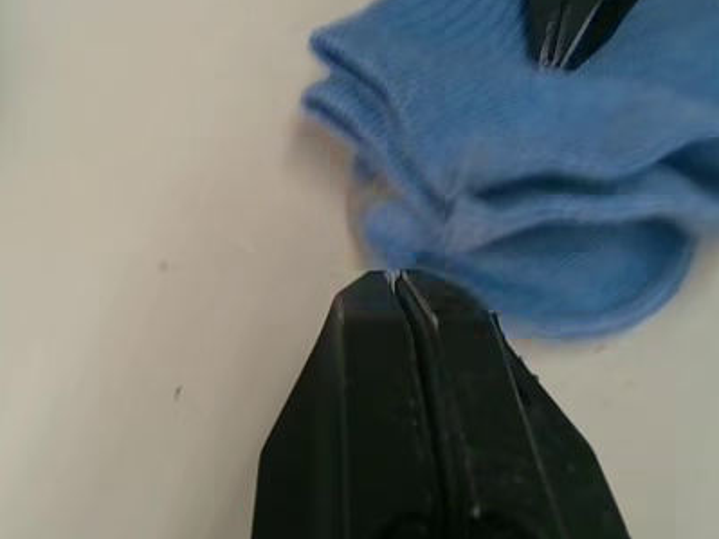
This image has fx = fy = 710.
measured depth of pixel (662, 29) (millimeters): 183
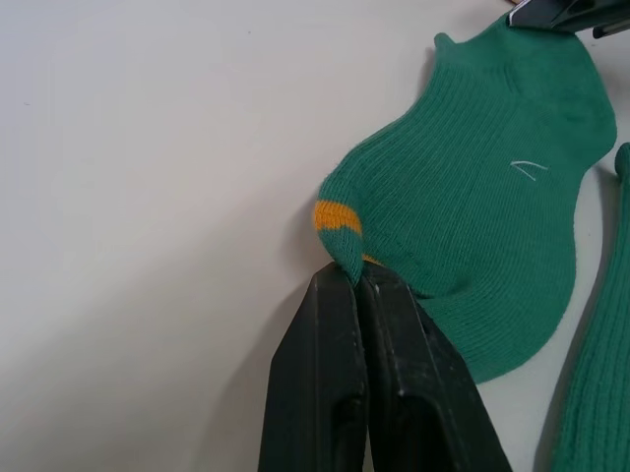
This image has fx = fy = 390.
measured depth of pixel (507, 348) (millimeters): 104
